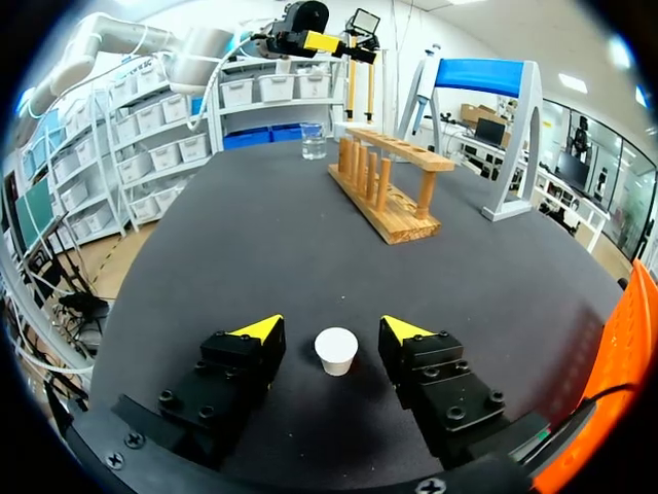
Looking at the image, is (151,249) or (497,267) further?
(151,249)

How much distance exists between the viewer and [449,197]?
1.045 feet

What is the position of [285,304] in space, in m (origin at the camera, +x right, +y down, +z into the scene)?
(-0.036, 0.047, 0.154)

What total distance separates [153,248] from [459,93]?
3.81 m

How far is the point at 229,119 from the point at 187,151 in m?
0.63

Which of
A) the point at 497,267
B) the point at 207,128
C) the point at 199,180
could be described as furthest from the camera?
the point at 207,128

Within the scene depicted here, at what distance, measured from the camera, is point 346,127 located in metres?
0.58

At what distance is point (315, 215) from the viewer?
0.26 meters

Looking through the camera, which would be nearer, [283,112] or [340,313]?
[340,313]

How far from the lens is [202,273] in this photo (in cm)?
17.6

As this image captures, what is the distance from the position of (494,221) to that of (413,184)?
158 mm

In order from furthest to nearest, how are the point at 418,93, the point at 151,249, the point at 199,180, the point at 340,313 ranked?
1. the point at 199,180
2. the point at 418,93
3. the point at 151,249
4. the point at 340,313

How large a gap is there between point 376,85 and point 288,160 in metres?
2.36

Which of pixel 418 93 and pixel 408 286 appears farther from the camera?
pixel 418 93

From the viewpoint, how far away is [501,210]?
0.852 feet

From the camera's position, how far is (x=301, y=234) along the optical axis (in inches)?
9.02

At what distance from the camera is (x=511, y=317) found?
5.00 inches

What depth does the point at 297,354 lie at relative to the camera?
12.0 cm

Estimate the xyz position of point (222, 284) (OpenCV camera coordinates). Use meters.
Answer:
(-0.095, 0.037, 0.167)

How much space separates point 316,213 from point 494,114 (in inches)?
154.09

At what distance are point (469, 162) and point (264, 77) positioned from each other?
2907 mm

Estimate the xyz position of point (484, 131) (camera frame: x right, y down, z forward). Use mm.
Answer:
(1529, -1109, 1592)

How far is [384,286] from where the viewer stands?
0.17m
